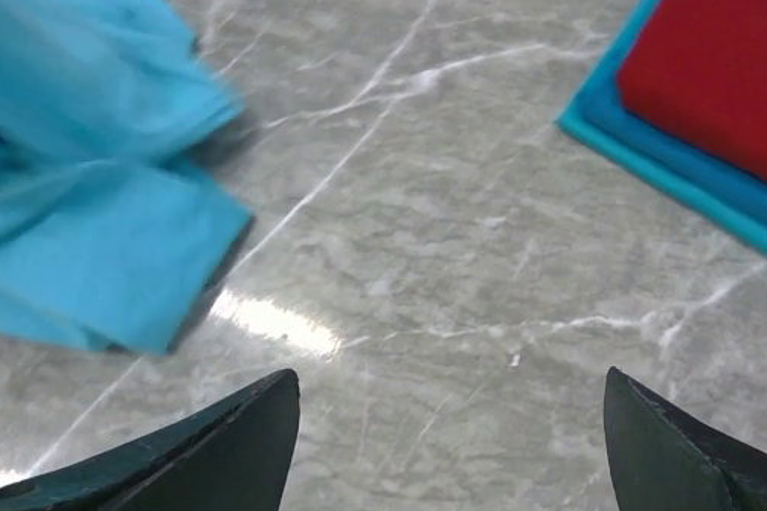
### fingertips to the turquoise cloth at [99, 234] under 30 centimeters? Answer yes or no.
Yes

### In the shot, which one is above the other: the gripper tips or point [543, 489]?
The gripper tips

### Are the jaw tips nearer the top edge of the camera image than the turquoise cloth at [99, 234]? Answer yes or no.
No

